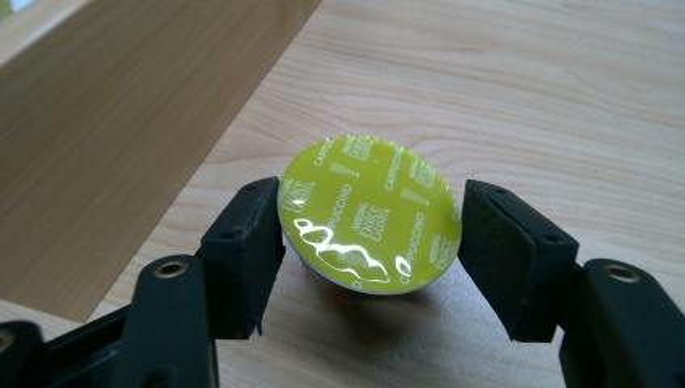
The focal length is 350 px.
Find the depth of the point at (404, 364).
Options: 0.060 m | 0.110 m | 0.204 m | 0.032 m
0.110 m

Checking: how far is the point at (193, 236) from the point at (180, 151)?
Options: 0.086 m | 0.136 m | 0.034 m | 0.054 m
0.034 m

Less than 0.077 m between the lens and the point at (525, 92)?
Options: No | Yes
No

